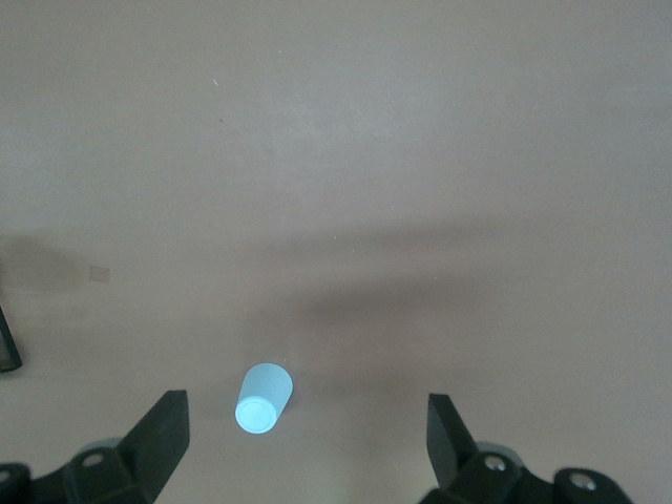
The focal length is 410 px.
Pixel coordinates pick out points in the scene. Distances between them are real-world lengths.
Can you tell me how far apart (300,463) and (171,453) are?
576 mm

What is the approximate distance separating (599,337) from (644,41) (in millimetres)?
403

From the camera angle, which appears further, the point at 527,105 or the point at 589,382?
the point at 589,382

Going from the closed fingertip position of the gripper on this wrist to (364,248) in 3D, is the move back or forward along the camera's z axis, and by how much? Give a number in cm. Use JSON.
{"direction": "forward", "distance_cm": 41.4}

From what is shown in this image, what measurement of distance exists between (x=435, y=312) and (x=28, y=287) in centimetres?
60.7

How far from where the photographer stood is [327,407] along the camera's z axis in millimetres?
631

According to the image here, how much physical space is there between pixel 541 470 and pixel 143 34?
87.0cm

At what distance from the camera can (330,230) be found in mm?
575

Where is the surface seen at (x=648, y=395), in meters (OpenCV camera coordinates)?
(0.471, 0.216, 0.612)

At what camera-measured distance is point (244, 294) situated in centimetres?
59.7

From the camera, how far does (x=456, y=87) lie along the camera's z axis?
0.53 meters

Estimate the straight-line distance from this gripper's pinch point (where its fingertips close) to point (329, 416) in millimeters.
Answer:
509

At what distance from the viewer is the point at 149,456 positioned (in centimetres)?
12.1

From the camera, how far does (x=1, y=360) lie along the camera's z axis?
613mm

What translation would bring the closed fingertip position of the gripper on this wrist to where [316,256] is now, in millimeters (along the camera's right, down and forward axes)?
(-21, -55, 419)

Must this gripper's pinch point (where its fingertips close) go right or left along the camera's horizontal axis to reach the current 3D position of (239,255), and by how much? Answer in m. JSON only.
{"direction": "left", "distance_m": 0.131}

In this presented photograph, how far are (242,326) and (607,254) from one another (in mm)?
537

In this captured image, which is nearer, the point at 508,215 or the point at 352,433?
the point at 508,215

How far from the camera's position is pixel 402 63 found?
1.730 feet

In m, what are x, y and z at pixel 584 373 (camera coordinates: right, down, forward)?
(0.371, 0.181, 0.608)

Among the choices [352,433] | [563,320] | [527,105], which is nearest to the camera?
[527,105]

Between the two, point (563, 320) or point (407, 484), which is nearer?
point (563, 320)

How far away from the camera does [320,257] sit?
583mm

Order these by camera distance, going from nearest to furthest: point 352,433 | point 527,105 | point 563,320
1. point 527,105
2. point 563,320
3. point 352,433

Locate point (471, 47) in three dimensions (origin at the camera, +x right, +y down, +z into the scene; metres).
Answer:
(0.172, -0.266, 0.521)

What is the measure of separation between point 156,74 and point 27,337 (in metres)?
0.45

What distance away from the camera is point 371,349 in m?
0.61
